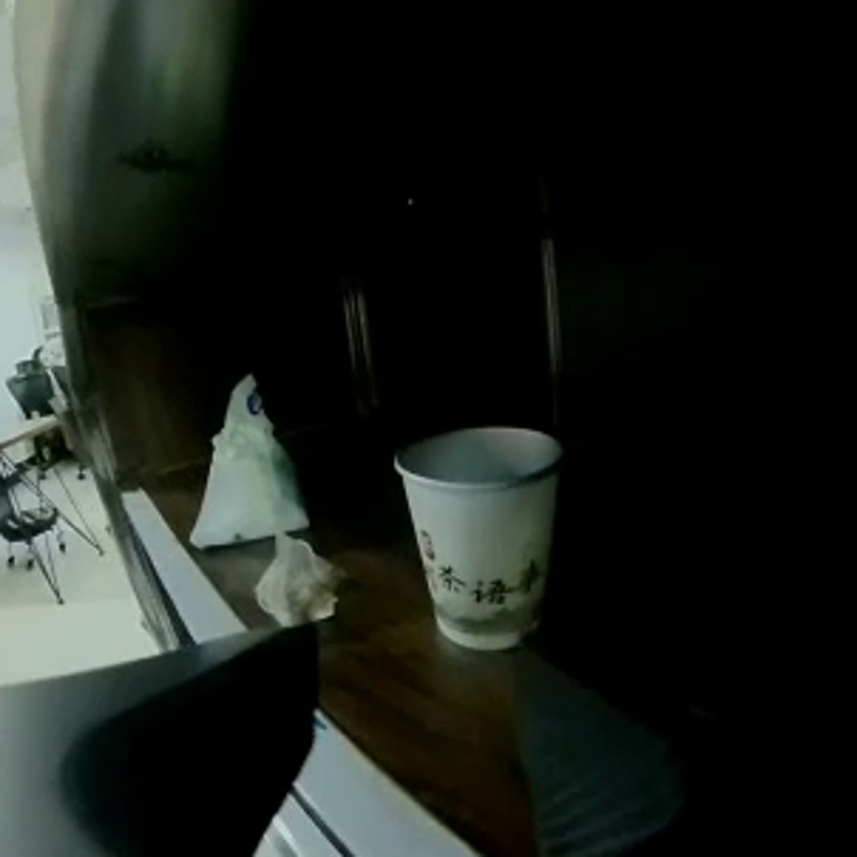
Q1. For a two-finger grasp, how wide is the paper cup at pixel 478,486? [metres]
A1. 0.050 m

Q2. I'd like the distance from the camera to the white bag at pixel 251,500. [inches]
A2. 11.2 in

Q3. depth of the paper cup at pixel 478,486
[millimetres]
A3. 141 mm

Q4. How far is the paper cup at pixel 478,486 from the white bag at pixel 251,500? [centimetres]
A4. 20.1 cm

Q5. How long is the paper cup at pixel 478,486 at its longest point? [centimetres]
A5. 9.6 cm

